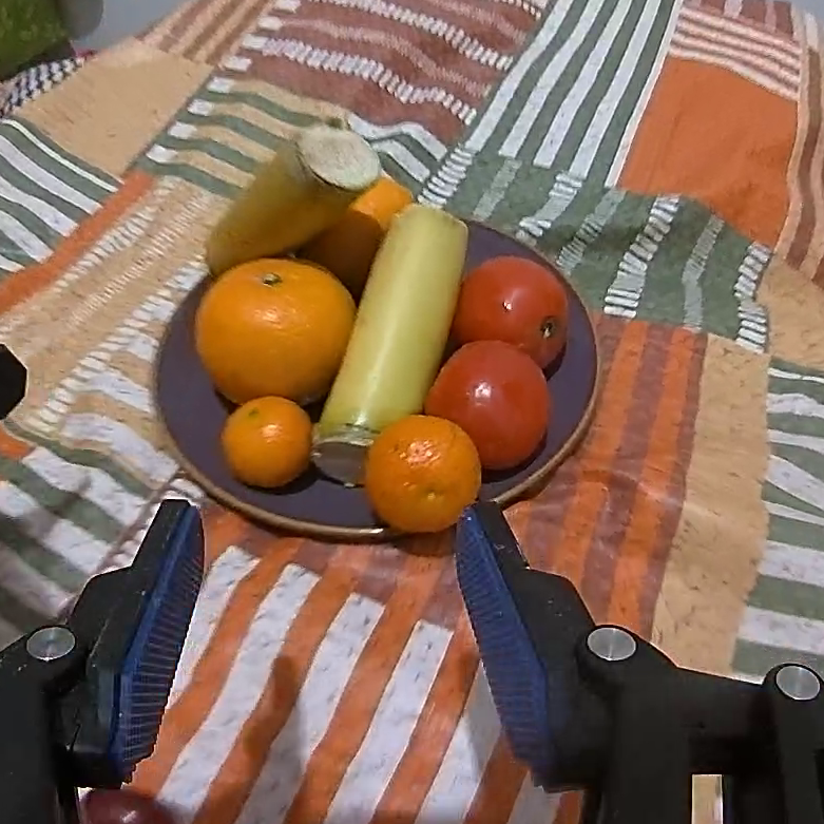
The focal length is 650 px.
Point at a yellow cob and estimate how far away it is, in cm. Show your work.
Position in the image: (394, 355)
Endpoints: (348, 483), (441, 211)
Size in pixels = sqrt((441 - 348)**2 + (483 - 211)**2) = 287 px
Physical size ~ 11.4 cm
Depth = focal length * physical size / size in pixels = 650 * 11.4 / 287 = 25.8 cm
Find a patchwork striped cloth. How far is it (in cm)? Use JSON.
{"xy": [786, 479], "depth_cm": 20.7}
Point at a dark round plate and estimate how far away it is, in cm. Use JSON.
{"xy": [323, 508], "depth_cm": 23.0}
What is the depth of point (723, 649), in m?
0.179
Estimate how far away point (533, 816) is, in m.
0.143
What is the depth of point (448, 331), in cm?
25.6
